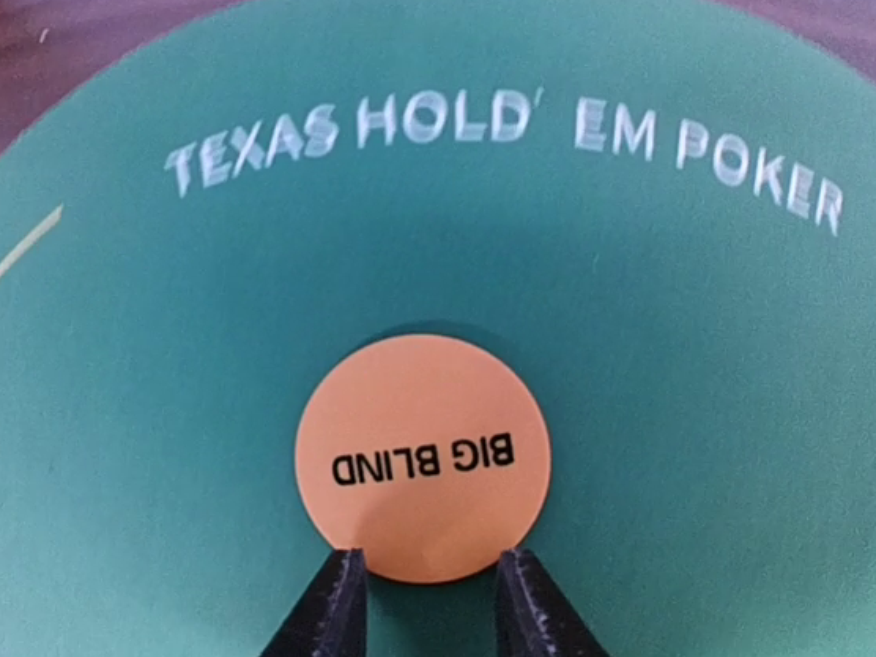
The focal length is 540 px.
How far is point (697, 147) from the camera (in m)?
0.109
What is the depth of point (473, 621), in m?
0.094
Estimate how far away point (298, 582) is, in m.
0.098
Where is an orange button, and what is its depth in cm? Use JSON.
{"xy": [423, 445], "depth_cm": 9.6}
